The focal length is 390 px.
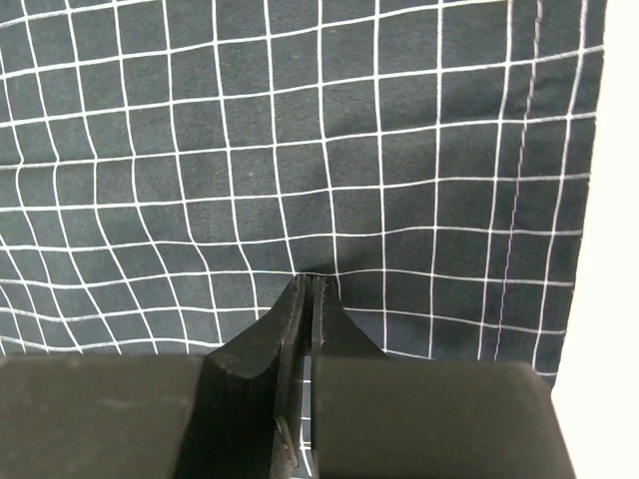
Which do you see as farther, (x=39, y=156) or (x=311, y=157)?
(x=39, y=156)

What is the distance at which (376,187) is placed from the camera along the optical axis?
0.131 metres

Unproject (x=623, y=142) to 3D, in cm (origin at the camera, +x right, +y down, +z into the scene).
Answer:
(8.6, -2.7, 11.2)

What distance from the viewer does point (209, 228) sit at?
0.146m

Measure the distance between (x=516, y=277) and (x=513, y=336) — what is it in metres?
0.022

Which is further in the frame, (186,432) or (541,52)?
(541,52)

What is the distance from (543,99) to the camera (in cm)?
11.3

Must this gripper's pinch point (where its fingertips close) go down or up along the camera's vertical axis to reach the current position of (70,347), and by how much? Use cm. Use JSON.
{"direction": "down", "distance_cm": 3.2}

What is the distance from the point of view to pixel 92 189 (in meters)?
0.150

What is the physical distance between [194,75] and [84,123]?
50 mm

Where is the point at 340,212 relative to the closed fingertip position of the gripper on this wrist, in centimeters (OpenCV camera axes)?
(1.0, -2.8, -1.3)

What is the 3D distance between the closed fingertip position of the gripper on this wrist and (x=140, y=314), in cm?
7.9

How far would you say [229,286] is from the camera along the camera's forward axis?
0.155m

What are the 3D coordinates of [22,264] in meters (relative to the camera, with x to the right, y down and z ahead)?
(-0.132, 0.012, 0.166)

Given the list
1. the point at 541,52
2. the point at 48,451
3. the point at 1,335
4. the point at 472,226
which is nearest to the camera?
the point at 48,451

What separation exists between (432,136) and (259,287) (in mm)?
84

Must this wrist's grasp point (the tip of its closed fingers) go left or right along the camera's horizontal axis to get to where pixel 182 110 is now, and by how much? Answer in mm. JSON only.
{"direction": "left", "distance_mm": 45}

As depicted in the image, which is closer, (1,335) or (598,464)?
(598,464)

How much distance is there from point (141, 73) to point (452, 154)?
0.359 ft

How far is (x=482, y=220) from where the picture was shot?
129 mm

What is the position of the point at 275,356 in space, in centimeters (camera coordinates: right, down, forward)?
(-1.0, 2.3, 7.6)

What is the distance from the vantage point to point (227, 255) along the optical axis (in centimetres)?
15.0

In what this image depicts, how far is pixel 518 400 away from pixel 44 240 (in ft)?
0.609

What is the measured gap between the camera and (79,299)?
16.8cm

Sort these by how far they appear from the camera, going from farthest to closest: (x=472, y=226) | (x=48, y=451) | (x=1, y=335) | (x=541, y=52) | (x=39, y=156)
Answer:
(x=1, y=335) → (x=39, y=156) → (x=472, y=226) → (x=541, y=52) → (x=48, y=451)

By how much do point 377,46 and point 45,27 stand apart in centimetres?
11.7

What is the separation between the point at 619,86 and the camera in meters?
0.108
